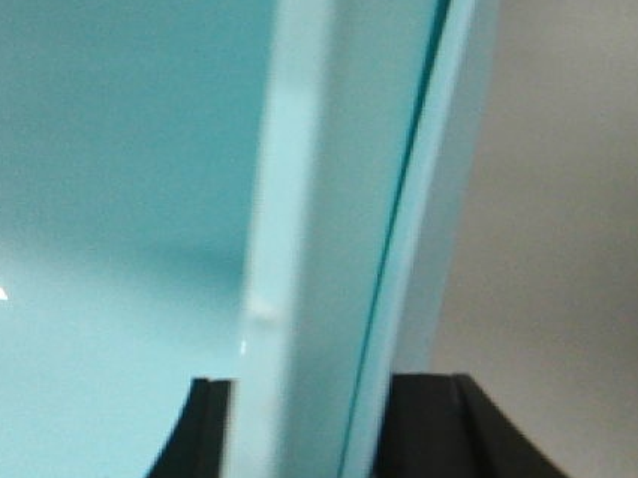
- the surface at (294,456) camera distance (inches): 2.9
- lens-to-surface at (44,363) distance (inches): 8.2
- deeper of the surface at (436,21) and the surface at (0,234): surface at (0,234)
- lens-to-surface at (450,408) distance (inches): 3.9
